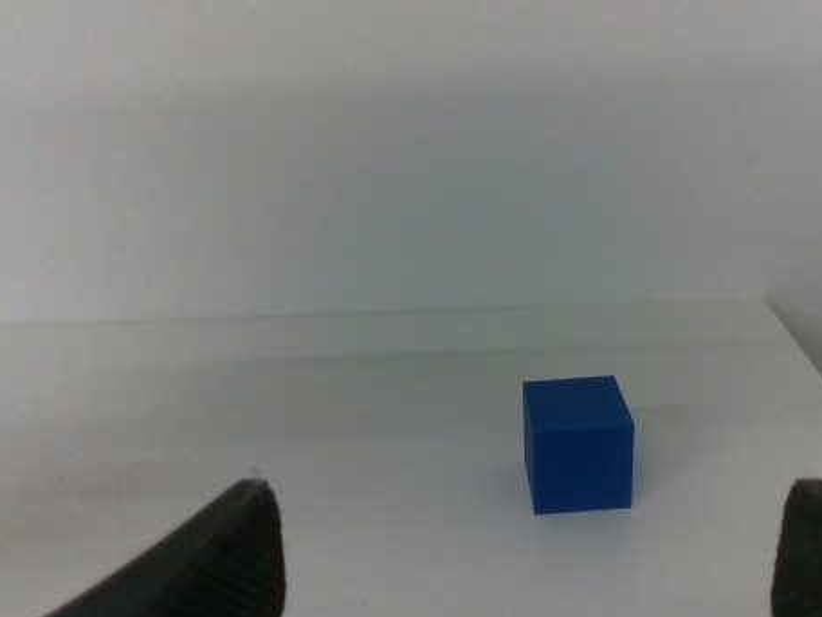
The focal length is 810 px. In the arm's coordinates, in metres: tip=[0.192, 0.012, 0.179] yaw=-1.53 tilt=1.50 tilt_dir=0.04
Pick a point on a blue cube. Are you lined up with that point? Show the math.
Blue cube: pixel (581, 444)
Spot straight below the gripper: below the image
Error right in the image ≈ 0.038 m
Error up in the image ≈ 0.241 m
Image right, in the arm's axes = (cos(yaw), sin(yaw)) = (cos(-1.53), sin(-1.53)) = (0.041, -0.999)
Image up, in the arm's axes = (-sin(yaw), cos(yaw)) = (0.999, 0.041)
Move = error right * image right + error up * image up = 0.038 * (0.041, -0.999) + 0.241 * (0.999, 0.041) = (0.242, -0.028) m
Target = tip + move = (0.192, 0.012) + (0.242, -0.028) = (0.434, -0.016) m
Length of the move = sqrt(0.242^2 + (-0.028)^2) = 0.244 m
Lined up (within 0.02 m)? 0.244 >= 0.02, so no
